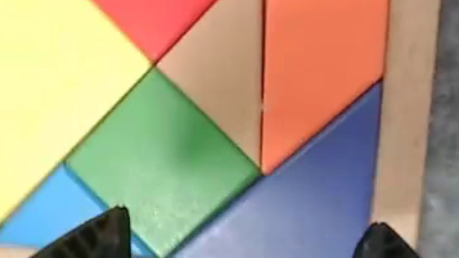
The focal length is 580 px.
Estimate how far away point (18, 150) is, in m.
0.165
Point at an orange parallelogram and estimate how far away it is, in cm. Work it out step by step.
Position in the image: (328, 21)
Opposite edges: (265, 1), (387, 7)
Apparent size = sqrt((387 - 265)^2 + (7 - 1)^2) = 122 px
True size ≈ 2.6 cm
Depth = focal length * true size / apparent size = 580 * 2.6 / 122 = 12.4 cm
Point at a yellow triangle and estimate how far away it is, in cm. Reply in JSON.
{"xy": [27, 82], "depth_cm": 15.9}
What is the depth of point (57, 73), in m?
0.156
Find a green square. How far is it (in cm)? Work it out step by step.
Position in the image: (163, 159)
Opposite edges: (107, 117), (208, 218)
Apparent size = sqrt((208 - 107)^2 + (218 - 117)^2) = 143 px
True size ≈ 3.8 cm
Depth = focal length * true size / apparent size = 580 * 3.8 / 143 = 15.4 cm
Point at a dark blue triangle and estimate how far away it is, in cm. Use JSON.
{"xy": [301, 213], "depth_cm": 14.4}
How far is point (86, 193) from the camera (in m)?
0.161
